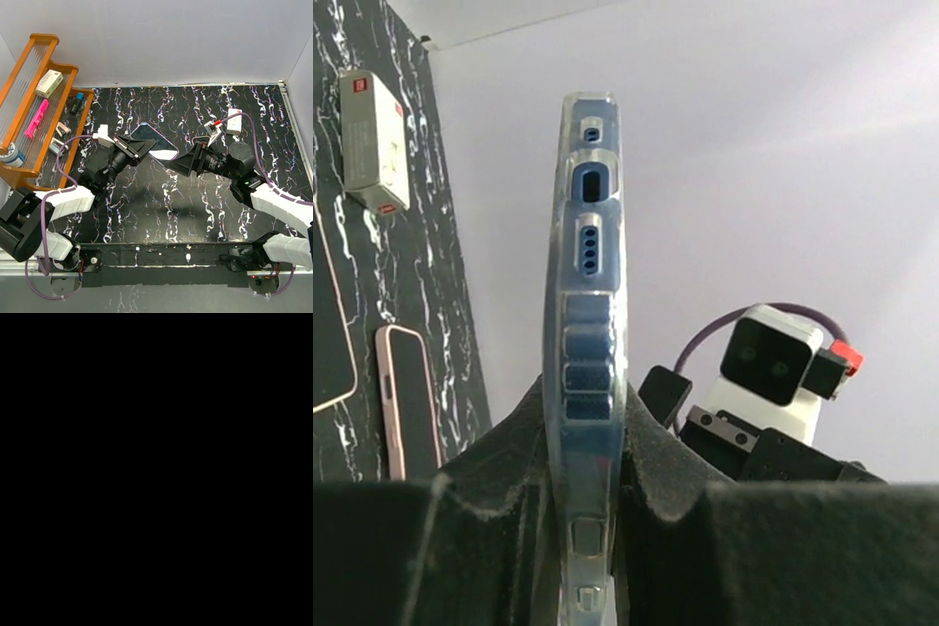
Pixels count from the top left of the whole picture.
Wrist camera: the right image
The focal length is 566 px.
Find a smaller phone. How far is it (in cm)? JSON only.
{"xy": [410, 398], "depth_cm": 48.8}
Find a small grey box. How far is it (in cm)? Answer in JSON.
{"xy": [374, 142], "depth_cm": 47.1}
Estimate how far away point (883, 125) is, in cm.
71.2
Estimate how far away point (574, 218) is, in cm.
9.3
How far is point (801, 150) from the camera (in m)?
0.729
